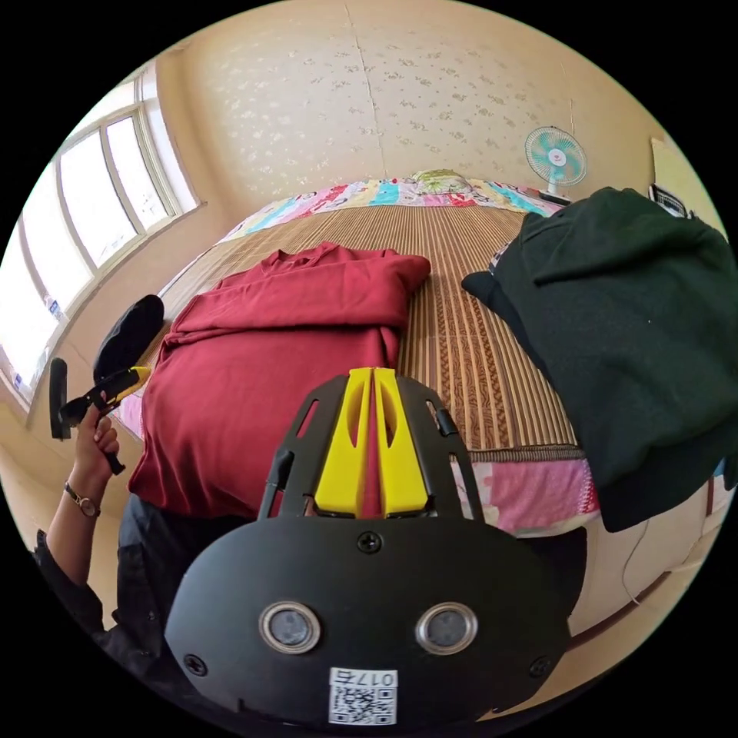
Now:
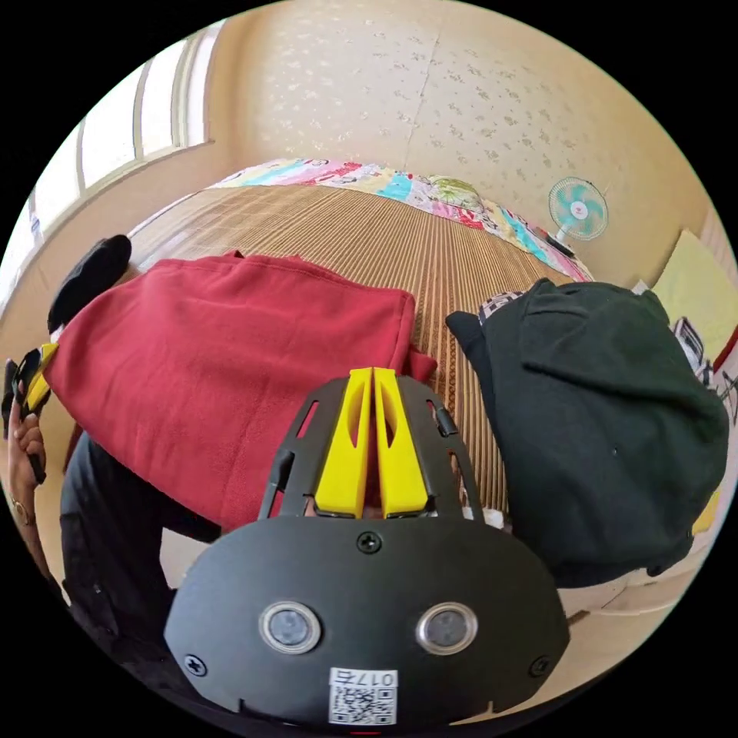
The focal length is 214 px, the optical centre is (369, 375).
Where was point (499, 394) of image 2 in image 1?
[525, 320]
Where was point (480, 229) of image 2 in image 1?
[474, 205]
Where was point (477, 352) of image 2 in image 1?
[497, 298]
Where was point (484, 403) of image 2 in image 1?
[519, 343]
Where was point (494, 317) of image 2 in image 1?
[501, 262]
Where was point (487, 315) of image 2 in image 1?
[495, 264]
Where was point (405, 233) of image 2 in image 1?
[405, 229]
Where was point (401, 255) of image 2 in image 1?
[407, 247]
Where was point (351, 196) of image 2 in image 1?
[347, 213]
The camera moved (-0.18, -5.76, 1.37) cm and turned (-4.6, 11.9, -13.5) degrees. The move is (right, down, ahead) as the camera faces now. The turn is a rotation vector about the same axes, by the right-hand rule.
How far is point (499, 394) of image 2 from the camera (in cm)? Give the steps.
In image 1: (525, 320)
Lens distortion: too large to triangulate
Depth: about 19.7 cm
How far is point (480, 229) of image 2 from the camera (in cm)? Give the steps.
In image 1: (474, 205)
Lens distortion: too large to triangulate
Depth: about 68.6 cm
